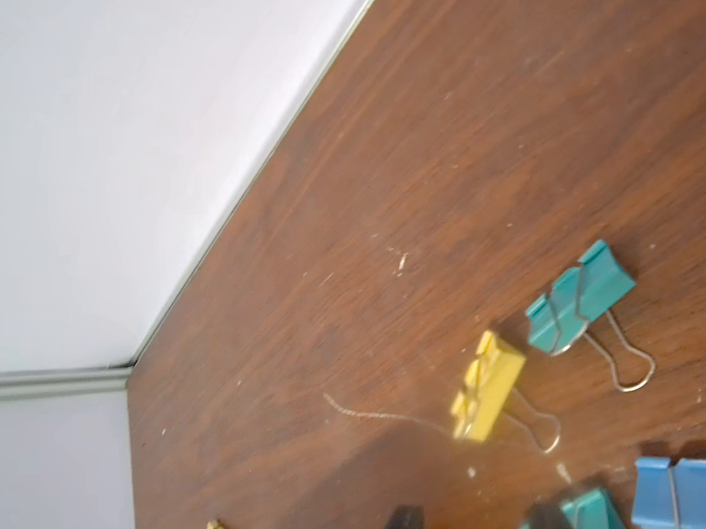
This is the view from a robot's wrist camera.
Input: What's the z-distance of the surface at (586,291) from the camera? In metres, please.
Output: Approx. 0.169 m
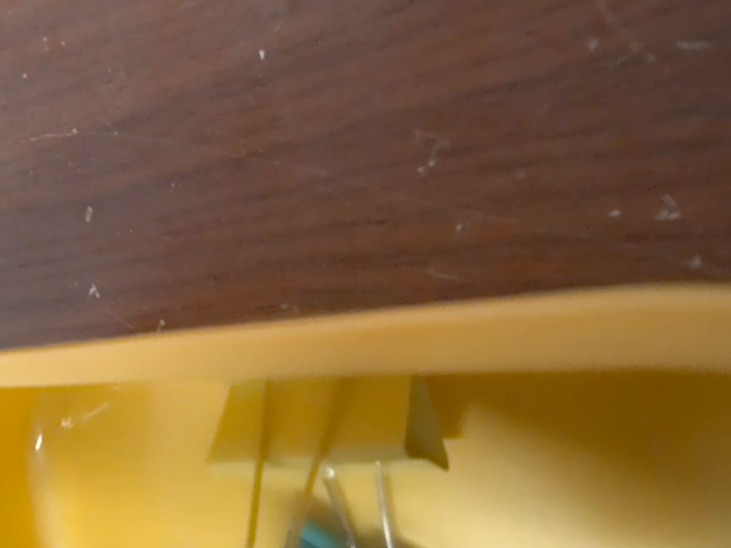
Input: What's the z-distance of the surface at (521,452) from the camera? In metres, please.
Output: Approx. 0.127 m
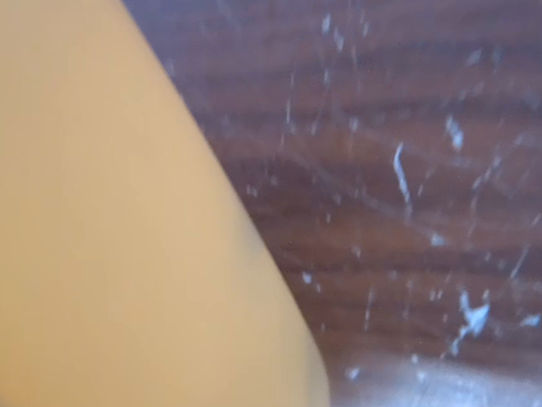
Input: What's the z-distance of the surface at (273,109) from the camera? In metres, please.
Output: Approx. 0.131 m
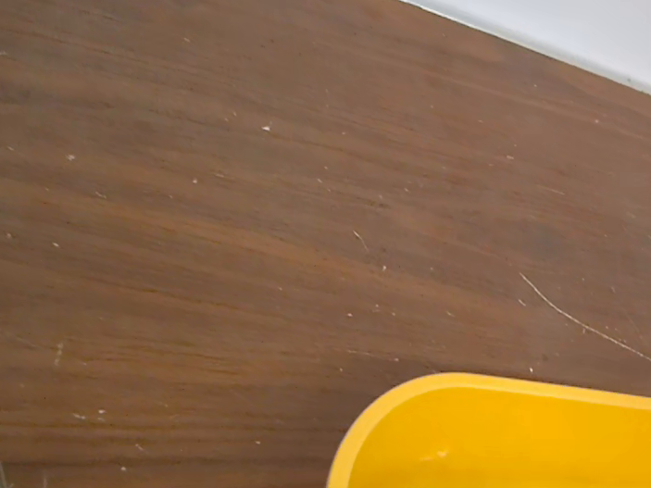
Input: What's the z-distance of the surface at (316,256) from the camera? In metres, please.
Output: Approx. 0.328 m
